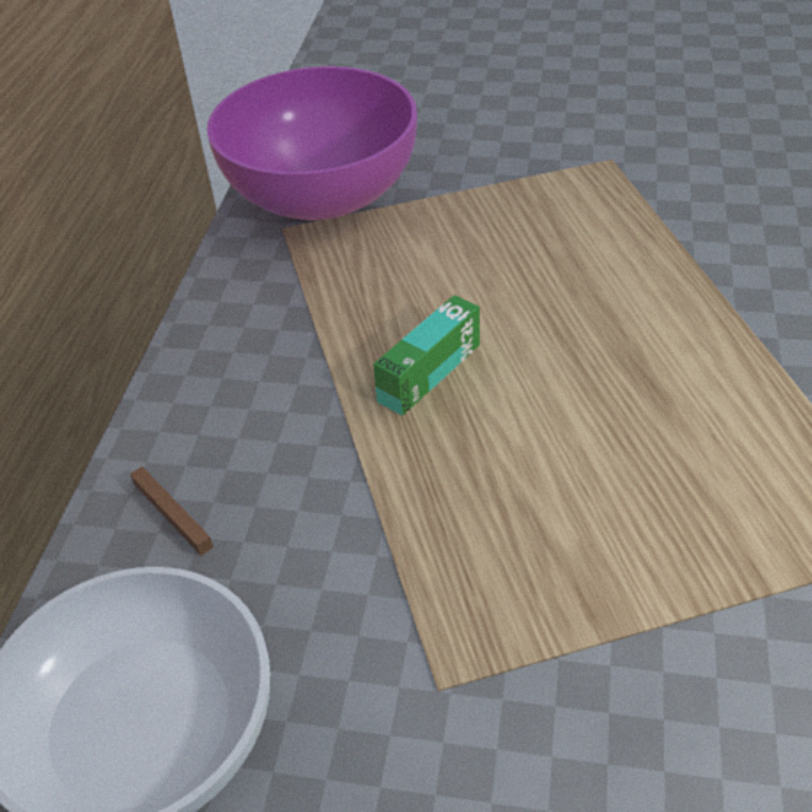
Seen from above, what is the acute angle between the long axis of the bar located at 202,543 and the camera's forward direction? 38 deg.
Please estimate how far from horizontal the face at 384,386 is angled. 90 deg.
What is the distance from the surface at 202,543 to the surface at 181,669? 83 mm.
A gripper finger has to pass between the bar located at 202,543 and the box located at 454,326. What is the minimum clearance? 150 mm.
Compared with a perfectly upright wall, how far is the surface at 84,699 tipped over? 90 deg.
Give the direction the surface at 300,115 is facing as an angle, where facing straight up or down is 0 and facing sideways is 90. 61 deg.
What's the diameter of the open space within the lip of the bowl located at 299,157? 163 mm.
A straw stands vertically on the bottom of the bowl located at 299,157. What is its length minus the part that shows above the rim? 74 mm.
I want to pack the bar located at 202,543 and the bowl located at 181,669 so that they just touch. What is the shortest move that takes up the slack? 43 mm.
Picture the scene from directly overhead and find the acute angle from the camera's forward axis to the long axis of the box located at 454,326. 43 deg.
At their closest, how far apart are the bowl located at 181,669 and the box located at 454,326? 185 mm.
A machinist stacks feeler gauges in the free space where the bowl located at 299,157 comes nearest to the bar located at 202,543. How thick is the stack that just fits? 247 mm.
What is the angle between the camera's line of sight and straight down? 45 deg.
